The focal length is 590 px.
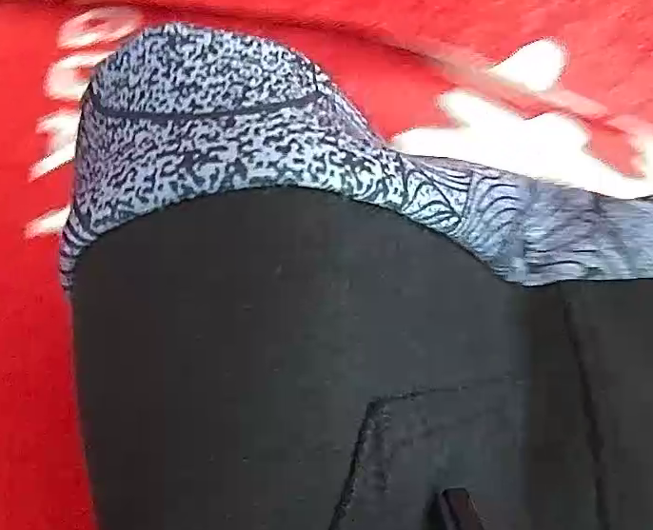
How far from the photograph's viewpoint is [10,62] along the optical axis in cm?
23.1

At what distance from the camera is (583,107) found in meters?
0.367

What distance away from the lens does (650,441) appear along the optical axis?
14.2cm

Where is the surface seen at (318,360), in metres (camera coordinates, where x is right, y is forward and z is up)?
(-0.001, 0.100, -0.016)

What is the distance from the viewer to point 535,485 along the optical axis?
132 mm

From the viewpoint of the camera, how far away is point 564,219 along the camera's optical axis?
0.164 m

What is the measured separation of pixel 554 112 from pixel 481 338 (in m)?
0.292

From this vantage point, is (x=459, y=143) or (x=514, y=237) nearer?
(x=514, y=237)

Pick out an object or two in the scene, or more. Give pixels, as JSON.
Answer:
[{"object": "speckled grey-blue waistband", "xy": [318, 152]}]

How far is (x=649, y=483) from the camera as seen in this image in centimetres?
13.7

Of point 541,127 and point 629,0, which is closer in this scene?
point 629,0

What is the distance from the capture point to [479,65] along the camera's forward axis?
328 mm

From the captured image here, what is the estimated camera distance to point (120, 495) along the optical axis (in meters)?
0.087

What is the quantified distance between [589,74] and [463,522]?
0.321m

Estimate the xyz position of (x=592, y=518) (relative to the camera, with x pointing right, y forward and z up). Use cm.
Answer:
(7.0, 13.1, -6.4)

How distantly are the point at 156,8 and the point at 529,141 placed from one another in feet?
0.753

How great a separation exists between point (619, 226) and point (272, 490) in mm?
135

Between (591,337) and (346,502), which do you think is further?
(591,337)
